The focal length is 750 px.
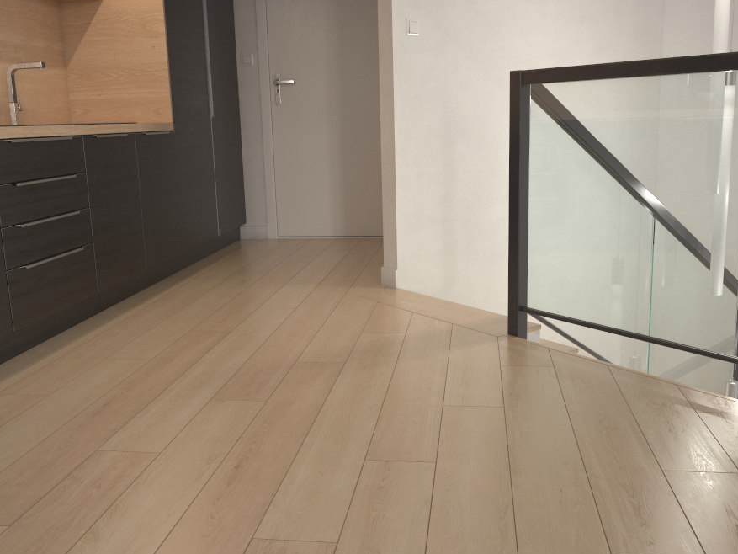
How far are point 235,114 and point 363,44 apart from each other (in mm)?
1017

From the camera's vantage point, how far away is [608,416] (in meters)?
2.11

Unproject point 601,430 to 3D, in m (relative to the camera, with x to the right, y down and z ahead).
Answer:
(0.63, 0.42, 2.02)

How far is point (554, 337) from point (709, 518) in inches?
120

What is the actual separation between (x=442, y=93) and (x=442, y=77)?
83 millimetres

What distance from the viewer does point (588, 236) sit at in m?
2.58

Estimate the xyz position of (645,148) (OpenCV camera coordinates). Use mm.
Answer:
(877, -407, 2348)

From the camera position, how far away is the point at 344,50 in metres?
5.11

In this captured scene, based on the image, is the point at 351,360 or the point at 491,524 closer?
the point at 491,524

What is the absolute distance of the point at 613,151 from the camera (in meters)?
2.44

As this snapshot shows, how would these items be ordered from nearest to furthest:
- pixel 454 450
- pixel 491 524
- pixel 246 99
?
pixel 491 524, pixel 454 450, pixel 246 99

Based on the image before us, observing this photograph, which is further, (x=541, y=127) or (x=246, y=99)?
(x=246, y=99)

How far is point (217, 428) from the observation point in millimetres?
2109

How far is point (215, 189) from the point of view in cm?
480

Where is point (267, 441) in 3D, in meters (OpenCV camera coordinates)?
(-0.27, 0.44, 2.02)

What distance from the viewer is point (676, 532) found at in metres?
1.53

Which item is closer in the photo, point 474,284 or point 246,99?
point 474,284

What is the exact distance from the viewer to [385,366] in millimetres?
2590

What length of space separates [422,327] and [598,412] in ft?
3.37

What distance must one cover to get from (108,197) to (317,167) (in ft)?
6.87

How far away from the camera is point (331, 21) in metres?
5.08

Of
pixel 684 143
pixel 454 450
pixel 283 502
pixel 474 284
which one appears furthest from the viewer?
pixel 474 284

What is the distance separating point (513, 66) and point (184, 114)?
1880 mm
